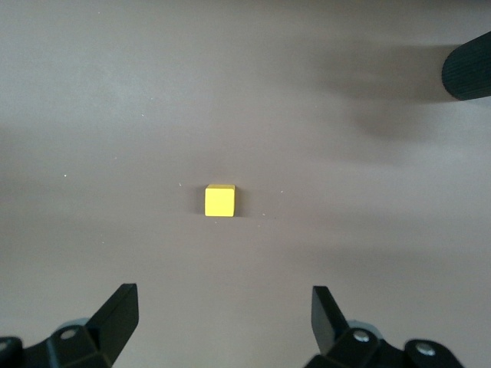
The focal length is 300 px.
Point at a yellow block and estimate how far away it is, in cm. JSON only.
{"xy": [220, 199], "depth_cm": 51.7}
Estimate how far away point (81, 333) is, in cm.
10.7
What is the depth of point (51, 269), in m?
0.595
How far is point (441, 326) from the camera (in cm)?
59.5
